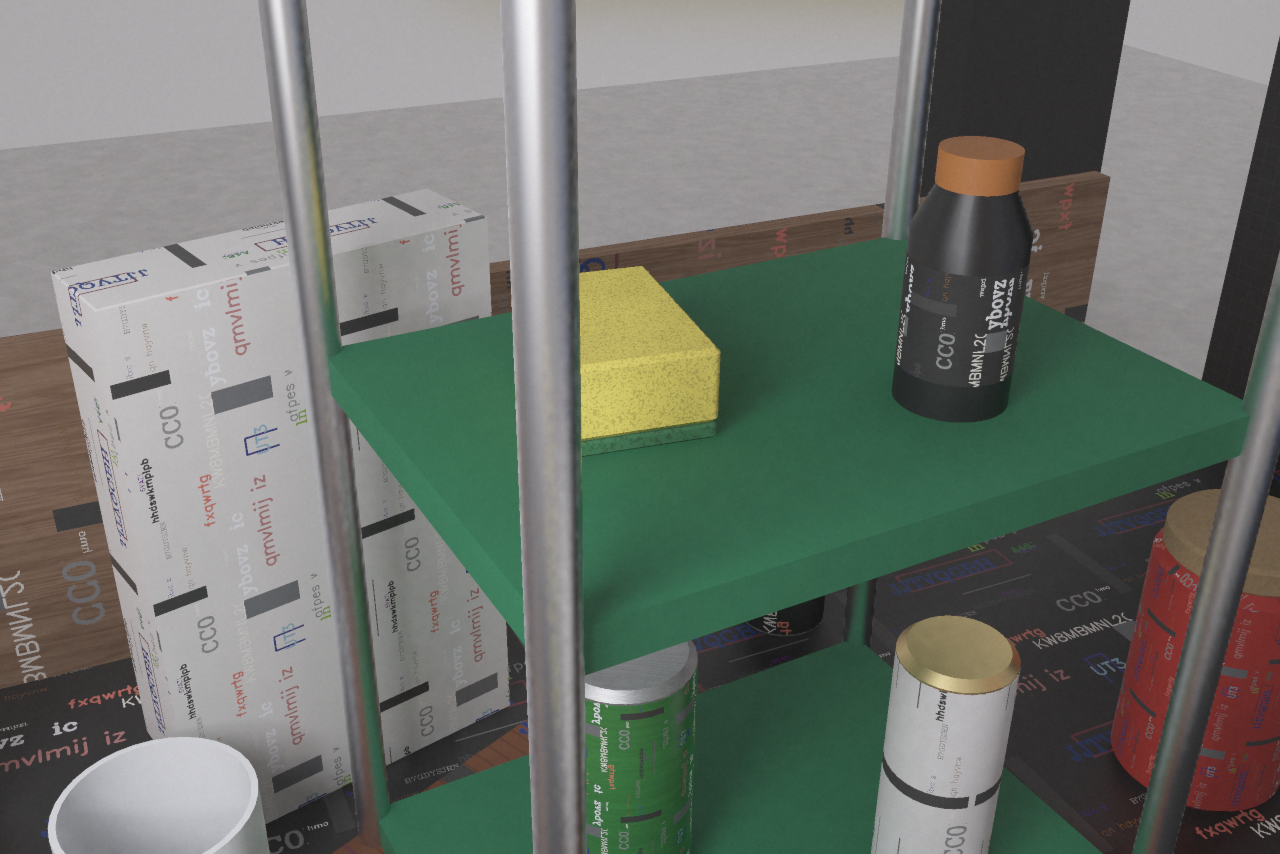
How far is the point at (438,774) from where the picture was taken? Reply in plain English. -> 28.6 inches, roughly.
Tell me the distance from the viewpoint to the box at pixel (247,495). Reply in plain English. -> Maybe 24.0 inches.
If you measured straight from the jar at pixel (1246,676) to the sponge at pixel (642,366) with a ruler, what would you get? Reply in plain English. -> About 14.9 inches apart.
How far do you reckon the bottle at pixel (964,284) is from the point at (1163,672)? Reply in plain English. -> Estimated: 12.1 inches.
